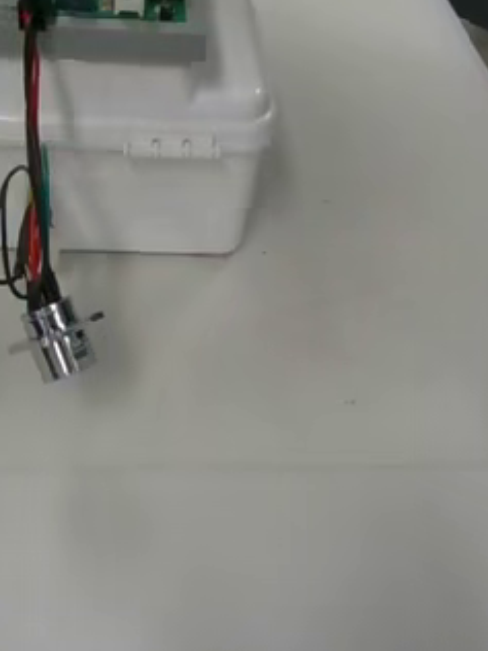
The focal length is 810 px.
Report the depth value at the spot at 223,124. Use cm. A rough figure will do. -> 40cm
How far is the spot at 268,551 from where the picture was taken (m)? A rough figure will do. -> 0.36m
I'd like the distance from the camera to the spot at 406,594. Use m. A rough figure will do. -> 0.36m
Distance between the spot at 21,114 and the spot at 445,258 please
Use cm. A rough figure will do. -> 27cm
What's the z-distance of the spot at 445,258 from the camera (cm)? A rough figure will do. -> 50cm
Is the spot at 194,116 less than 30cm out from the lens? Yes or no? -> No
